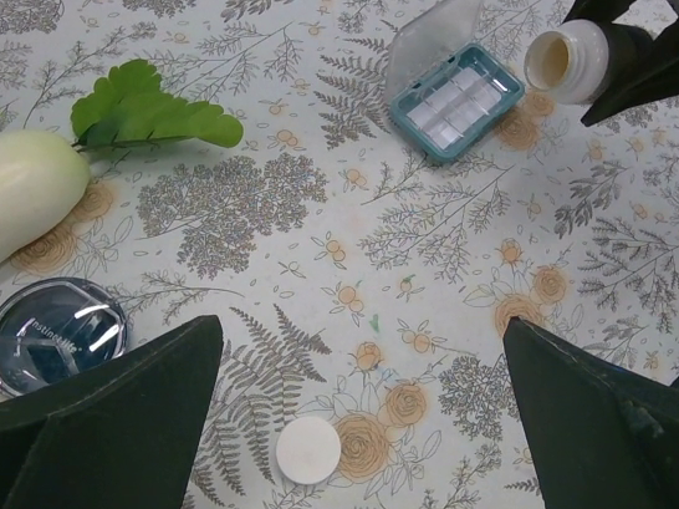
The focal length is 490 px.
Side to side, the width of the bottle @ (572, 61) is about 0.058 metres.
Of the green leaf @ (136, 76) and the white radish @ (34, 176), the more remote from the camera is the green leaf.
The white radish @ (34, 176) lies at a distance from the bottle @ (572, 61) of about 0.320 metres.
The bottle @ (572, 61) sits 0.286 metres from the camera.
